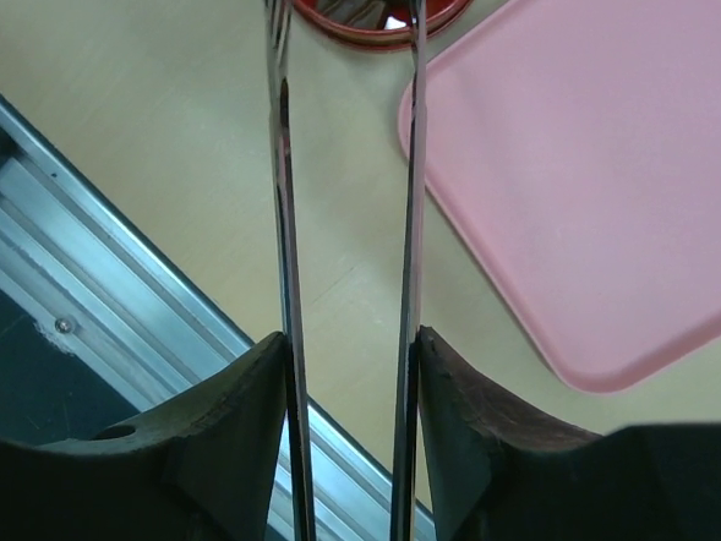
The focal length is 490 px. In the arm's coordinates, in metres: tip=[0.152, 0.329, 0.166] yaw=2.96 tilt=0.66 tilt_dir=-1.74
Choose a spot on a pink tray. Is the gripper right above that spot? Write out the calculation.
Pink tray: at (594, 111)
Going straight down, the gripper lands at: (364, 260)
Gap right in the image ≈ 0.122 m
Gap up in the image ≈ 0.080 m
Image right, in the arm's axes = (cos(yaw), sin(yaw)) = (cos(2.96), sin(2.96)) = (-0.984, 0.181)
Image up, in the arm's axes = (-sin(yaw), cos(yaw)) = (-0.181, -0.984)
Move = gap right · image right + gap up · image up = 0.122 · (-0.984, 0.181) + 0.080 · (-0.181, -0.984) = (-0.135, -0.057) m
New position = tip + move = (0.152, 0.329) + (-0.135, -0.057) = (0.017, 0.272) m
Length of the move = √((-0.135)² + (-0.057)²) = 0.147 m
Lined up (within 0.02 m)? 0.147 ≥ 0.02, so no
